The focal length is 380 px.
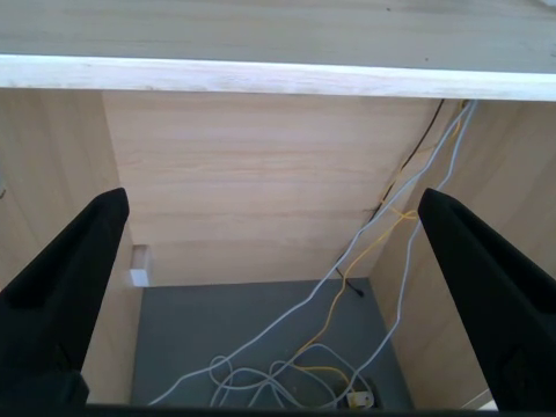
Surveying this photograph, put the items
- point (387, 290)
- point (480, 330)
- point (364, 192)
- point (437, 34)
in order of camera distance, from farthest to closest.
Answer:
point (387, 290) → point (364, 192) → point (437, 34) → point (480, 330)

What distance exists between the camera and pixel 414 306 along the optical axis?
40.30 inches

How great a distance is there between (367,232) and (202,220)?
458mm

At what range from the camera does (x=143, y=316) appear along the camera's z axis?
3.479 ft

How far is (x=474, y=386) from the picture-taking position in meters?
0.838

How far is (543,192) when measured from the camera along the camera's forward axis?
680 mm

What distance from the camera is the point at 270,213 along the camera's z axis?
38.86 inches

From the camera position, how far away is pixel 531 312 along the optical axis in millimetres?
88

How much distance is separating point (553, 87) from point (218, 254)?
3.001 feet

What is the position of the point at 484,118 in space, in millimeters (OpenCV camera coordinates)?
(399, -173, 790)

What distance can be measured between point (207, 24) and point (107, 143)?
57.3 cm

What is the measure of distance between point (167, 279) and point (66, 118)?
67.8 centimetres

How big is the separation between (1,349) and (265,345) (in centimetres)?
105.5

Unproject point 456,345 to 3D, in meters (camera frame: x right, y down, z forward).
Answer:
(0.392, 0.303, 0.882)

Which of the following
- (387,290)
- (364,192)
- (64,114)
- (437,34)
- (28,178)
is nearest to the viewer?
(437,34)

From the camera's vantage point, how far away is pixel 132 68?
0.185 metres

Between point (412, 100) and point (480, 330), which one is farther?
point (412, 100)

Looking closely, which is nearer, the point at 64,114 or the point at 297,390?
the point at 64,114

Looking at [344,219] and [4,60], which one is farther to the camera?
[344,219]

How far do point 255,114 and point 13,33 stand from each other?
601 mm

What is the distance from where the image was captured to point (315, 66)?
0.653ft

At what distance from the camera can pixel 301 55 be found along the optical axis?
0.207m

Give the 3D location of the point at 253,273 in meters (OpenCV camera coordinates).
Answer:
(-0.073, 0.198, 1.157)
